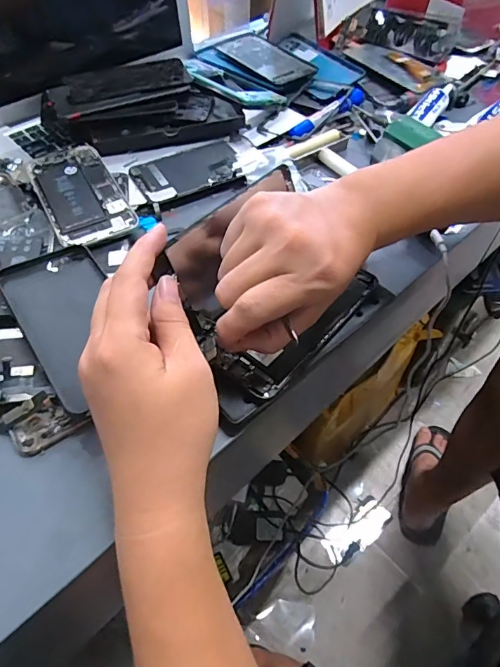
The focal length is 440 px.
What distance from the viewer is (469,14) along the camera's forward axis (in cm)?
64.8

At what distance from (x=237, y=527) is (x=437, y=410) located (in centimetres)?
63.9

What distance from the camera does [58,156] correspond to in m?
0.48

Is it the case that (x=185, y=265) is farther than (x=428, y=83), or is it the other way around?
(x=428, y=83)

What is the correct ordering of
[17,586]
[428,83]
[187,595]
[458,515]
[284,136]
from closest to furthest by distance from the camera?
[187,595] < [17,586] < [284,136] < [428,83] < [458,515]

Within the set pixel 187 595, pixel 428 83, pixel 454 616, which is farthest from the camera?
pixel 454 616

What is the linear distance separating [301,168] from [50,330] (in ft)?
1.06

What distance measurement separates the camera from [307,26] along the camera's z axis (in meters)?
0.77

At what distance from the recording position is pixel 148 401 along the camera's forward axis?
0.771ft

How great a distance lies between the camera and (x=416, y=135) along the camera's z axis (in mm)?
483

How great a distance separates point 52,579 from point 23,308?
0.648ft

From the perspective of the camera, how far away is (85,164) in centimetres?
46.8

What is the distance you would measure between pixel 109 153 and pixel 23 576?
16.43 inches

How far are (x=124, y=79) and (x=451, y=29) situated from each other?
0.48 m

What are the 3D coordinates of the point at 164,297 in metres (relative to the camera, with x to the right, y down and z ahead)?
(-0.055, -0.023, 0.285)

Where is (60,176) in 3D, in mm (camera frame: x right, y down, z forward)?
(-195, -161, 454)

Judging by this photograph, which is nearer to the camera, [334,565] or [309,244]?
[309,244]

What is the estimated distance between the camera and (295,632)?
0.84 meters

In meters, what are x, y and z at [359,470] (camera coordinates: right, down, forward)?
(0.253, 0.314, 1.014)

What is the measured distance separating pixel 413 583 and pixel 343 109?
876mm

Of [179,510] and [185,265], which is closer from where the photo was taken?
[179,510]

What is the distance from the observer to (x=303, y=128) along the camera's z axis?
0.53 m

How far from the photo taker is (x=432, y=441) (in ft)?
3.37
